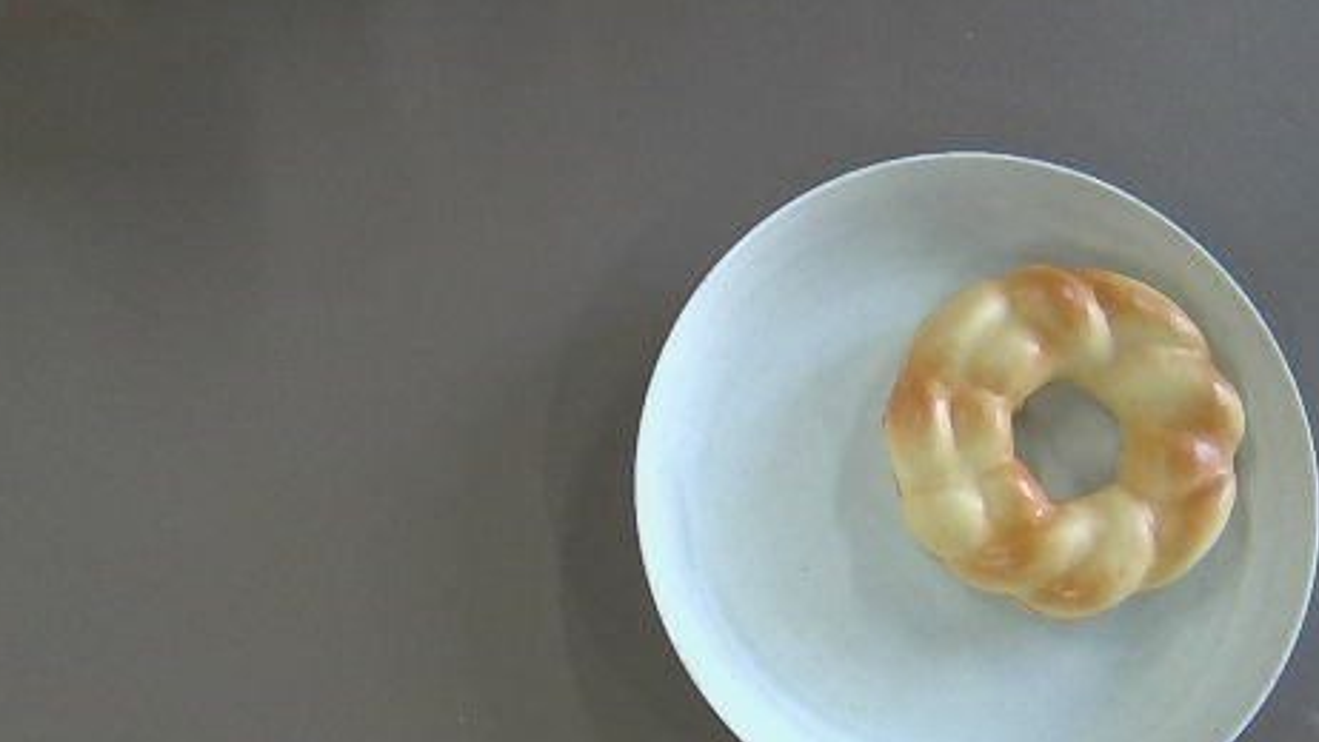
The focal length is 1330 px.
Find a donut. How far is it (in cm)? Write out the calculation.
Position in the image: (1097, 332)
Edges: (902, 372), (1231, 504)
Size in pixels = √((1231 - 902)² + (504 - 372)²) = 354 px
Real size ≈ 9.9 cm
Distance from the camera = focal length × real size / size in pixels = 1330 × 9.9 / 354 = 37.2 cm
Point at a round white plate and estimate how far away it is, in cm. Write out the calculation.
Position in the image: (952, 717)
Edges: (638, 499), (1317, 499)
Size in pixels = 1317 - 638 = 679 px
Real size ≈ 19.6 cm
Distance from the camera = focal length × real size / size in pixels = 1330 × 19.6 / 679 = 38.4 cm
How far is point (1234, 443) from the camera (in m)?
0.380
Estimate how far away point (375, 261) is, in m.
0.393
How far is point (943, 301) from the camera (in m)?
0.397
